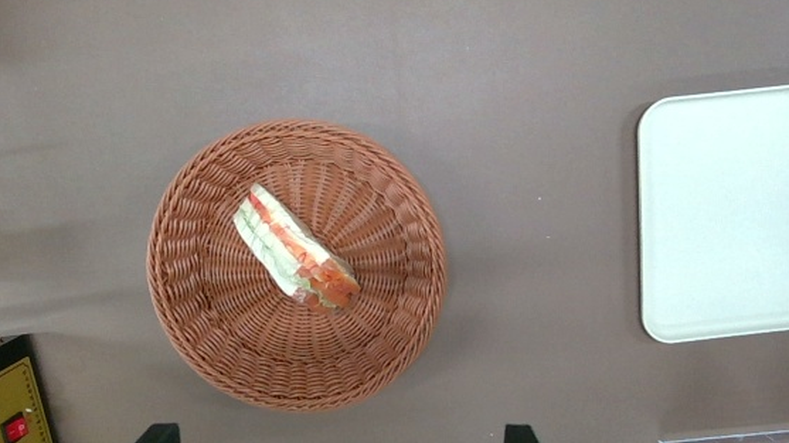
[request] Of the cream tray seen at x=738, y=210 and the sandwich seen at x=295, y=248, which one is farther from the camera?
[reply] That would be the cream tray.
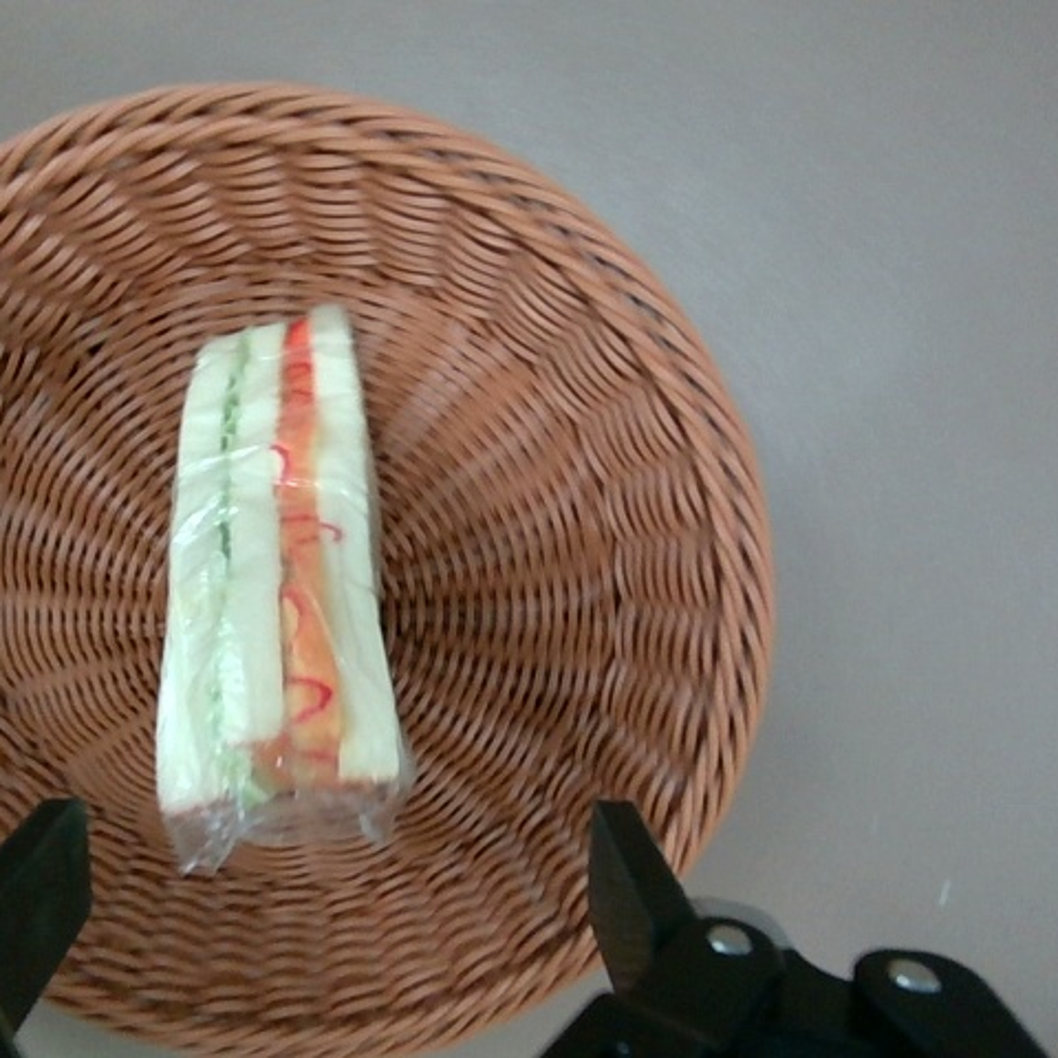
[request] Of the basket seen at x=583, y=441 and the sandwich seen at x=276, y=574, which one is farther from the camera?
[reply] That would be the basket.
